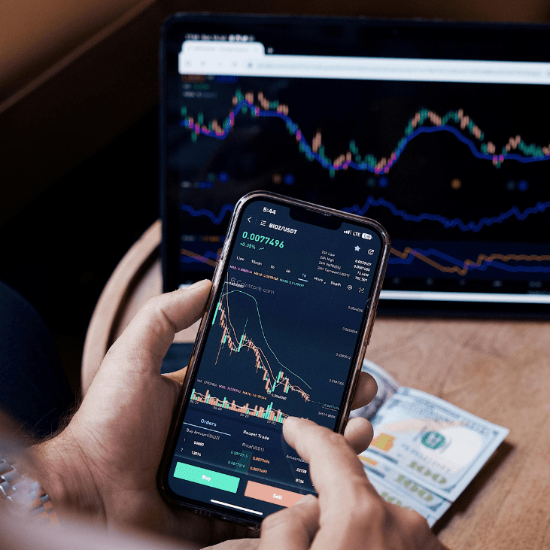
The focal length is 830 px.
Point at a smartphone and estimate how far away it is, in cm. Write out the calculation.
Position in the image: (271, 354)
Edge pixels: (212, 515), (329, 208)
Apparent size = sqrt((329 - 212)^2 + (515 - 208)^2) = 329 px
Real size ≈ 14.8 cm
Distance from the camera = focal length * real size / apparent size = 830 * 14.8 / 329 = 37.3 cm
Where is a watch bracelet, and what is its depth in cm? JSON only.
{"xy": [5, 481], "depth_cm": 34.1}
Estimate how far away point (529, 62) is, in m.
0.442
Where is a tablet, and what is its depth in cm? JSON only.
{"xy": [402, 150], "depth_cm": 45.7}
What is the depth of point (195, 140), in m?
0.456
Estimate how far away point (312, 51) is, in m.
0.443
